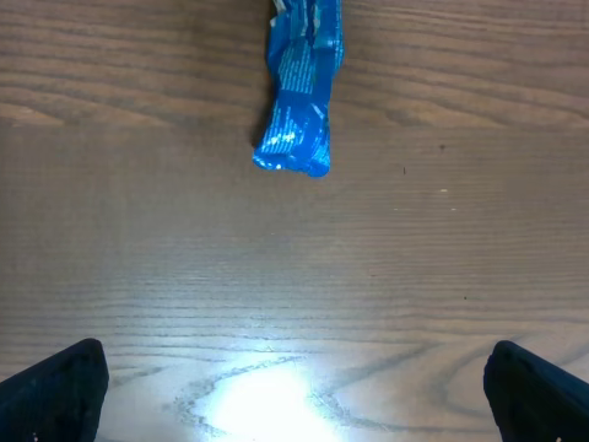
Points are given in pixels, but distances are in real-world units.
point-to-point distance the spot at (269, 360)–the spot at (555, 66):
14 inches
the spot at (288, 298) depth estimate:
12 inches
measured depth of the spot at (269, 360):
12 inches
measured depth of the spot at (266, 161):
11 inches
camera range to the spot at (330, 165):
12 inches
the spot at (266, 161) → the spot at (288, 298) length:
4 inches
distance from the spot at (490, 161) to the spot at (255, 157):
8 inches
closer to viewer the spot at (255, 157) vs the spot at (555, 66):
the spot at (255, 157)
